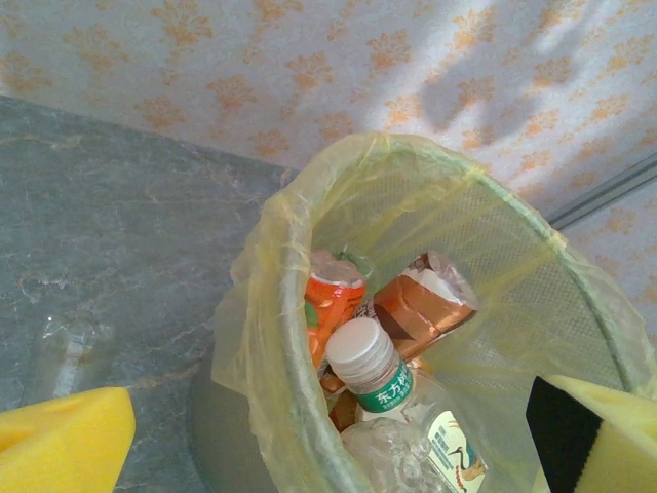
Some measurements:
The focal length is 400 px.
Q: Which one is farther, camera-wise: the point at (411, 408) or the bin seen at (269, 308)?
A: My answer is the point at (411, 408).
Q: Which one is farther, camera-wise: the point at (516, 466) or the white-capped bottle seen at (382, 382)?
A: My answer is the point at (516, 466).
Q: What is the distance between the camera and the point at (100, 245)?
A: Looks like 41.5 centimetres.
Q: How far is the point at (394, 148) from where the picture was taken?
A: Somewhere near 25.4 centimetres.
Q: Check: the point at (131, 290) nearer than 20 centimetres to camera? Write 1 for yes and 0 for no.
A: 0
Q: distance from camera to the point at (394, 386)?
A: It's about 24.8 centimetres away.
